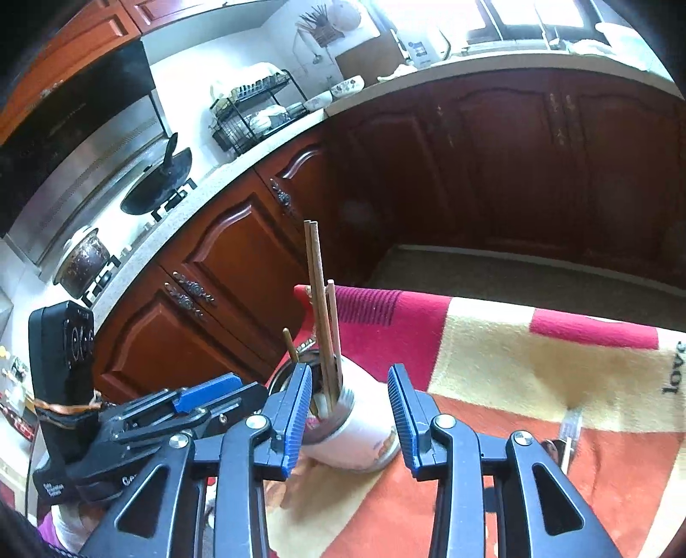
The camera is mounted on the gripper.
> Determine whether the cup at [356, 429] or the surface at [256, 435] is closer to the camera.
The surface at [256, 435]
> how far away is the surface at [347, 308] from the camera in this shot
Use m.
Roughly 0.373 metres
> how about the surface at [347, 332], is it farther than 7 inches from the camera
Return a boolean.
True
